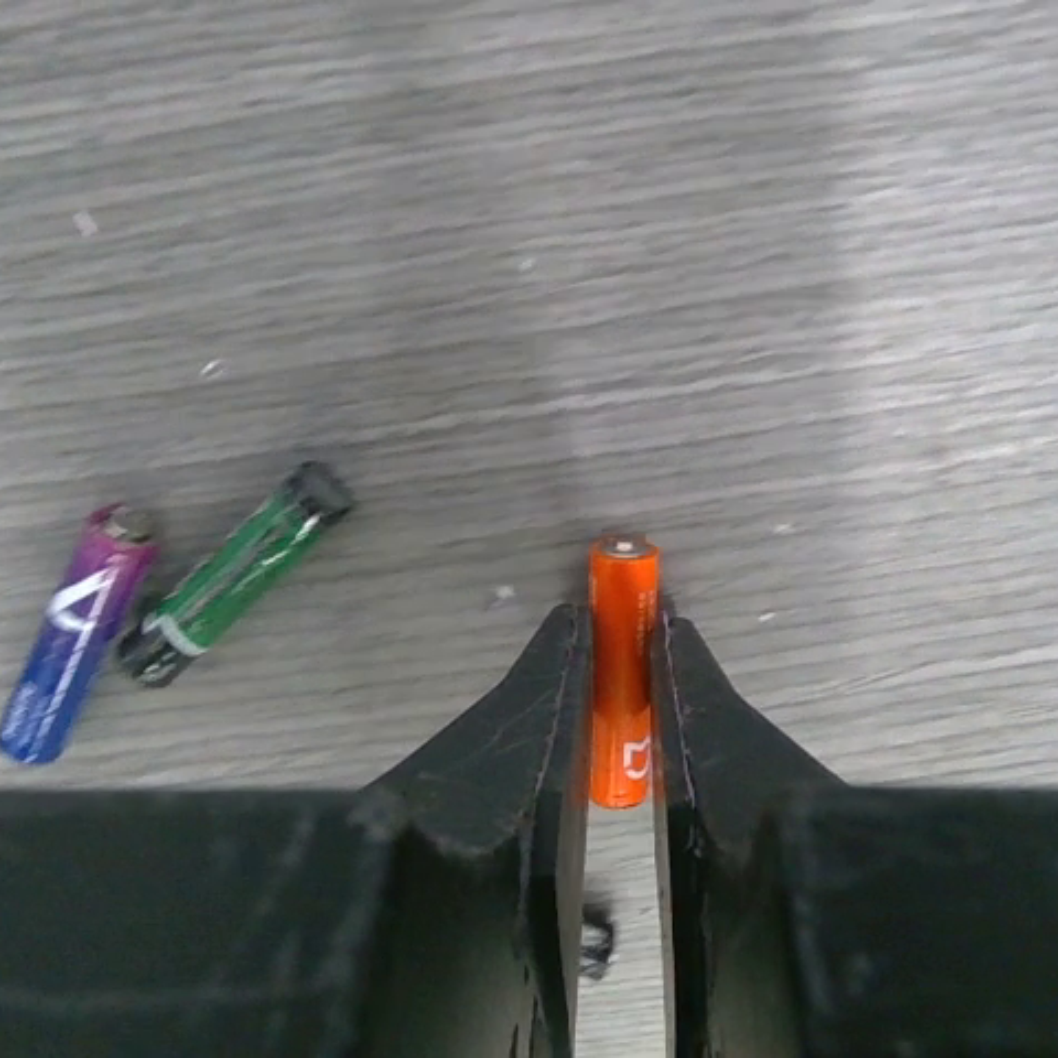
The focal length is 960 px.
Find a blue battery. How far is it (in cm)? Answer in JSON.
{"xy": [89, 605], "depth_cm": 13.9}
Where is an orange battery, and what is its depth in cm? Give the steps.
Position in the image: (627, 556)
Edge pixels: (623, 536), (623, 807)
Span in the image = 807 − 536 = 271 px
Physical span ≈ 4.3 cm
Distance = focal length × physical span ÷ span in the image = 960 × 4.3 ÷ 271 = 15.2 cm
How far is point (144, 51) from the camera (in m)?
0.125
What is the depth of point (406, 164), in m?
0.130
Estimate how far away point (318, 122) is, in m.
0.129
